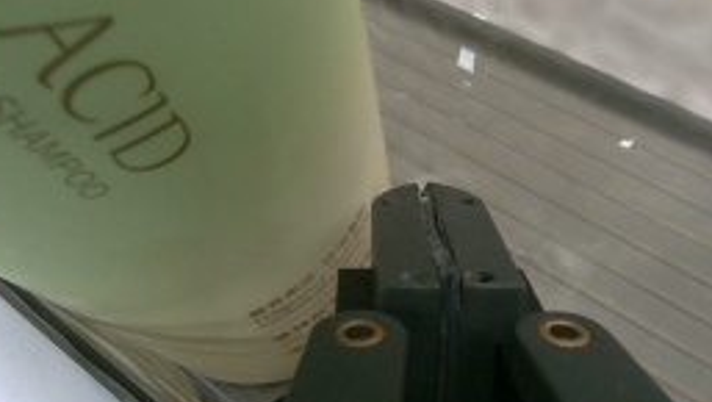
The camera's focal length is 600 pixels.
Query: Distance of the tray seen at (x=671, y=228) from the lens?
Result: About 0.168 m.
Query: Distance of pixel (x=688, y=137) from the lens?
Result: About 0.178 m.
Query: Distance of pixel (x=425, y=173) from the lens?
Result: About 0.186 m.
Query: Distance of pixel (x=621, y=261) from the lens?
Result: About 0.166 m.
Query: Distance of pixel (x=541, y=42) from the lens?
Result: About 0.199 m.
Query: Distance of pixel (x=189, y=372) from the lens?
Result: About 0.168 m.
